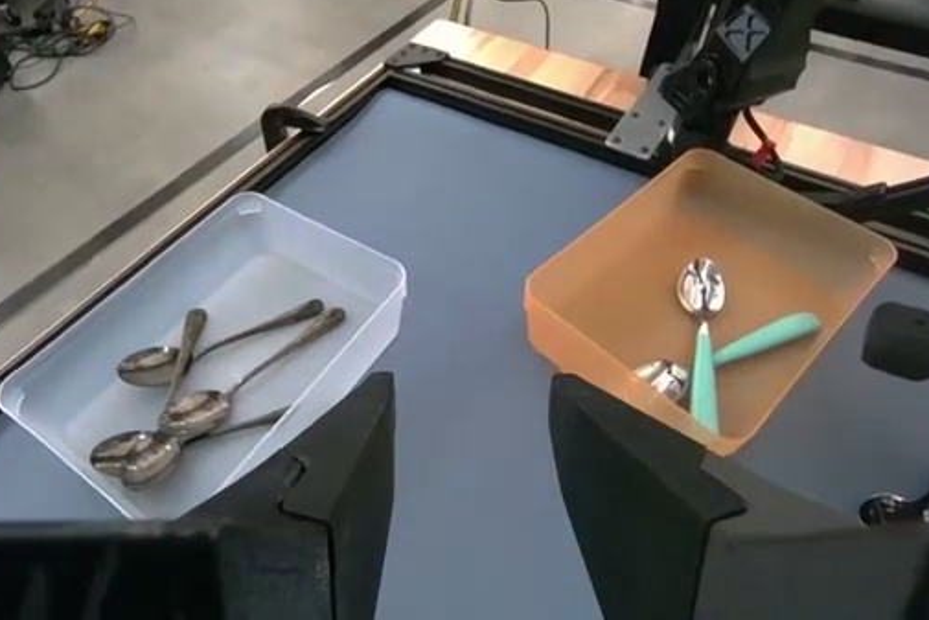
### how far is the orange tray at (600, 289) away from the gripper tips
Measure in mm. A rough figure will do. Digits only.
445

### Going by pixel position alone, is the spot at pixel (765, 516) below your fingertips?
yes

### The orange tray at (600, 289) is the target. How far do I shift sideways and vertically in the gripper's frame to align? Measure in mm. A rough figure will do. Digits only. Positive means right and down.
[148, 121]

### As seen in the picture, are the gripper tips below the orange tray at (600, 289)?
yes

